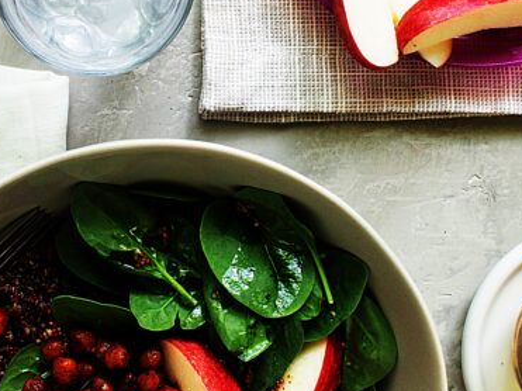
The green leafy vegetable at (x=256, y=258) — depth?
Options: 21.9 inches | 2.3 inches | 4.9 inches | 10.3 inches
21.9 inches
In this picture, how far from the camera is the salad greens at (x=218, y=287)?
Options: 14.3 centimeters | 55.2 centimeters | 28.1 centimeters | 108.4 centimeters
55.2 centimeters
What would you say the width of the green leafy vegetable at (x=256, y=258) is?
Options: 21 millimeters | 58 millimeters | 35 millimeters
35 millimeters
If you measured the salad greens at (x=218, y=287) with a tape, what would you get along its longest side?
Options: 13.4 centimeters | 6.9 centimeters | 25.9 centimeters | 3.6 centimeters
13.4 centimeters
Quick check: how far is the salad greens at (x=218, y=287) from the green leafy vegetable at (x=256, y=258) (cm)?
1.9 centimeters.
